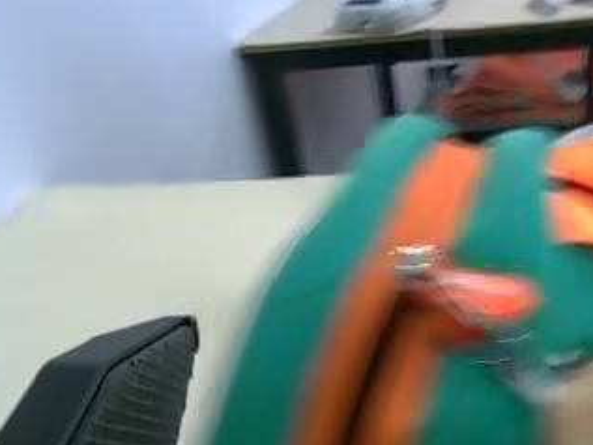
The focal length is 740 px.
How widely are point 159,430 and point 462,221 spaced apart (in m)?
0.119

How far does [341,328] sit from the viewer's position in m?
0.169

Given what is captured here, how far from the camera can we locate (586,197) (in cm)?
21.2

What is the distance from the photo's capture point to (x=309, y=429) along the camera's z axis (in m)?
0.162

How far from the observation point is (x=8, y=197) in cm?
81.5

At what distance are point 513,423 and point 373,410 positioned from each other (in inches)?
1.21

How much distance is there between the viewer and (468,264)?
17.7cm

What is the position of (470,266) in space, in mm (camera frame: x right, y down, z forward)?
(42, 11, 177)

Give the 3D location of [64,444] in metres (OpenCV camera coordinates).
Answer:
(-0.021, 0.020, 0.068)

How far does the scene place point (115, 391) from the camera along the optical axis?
0.252ft

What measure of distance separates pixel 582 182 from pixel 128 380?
0.176 metres

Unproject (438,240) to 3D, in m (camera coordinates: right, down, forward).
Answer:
(0.035, 0.004, 0.182)

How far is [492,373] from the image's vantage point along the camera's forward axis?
157 millimetres

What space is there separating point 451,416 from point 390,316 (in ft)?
0.091

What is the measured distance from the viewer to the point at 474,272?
0.175 m

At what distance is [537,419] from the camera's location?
0.488 feet
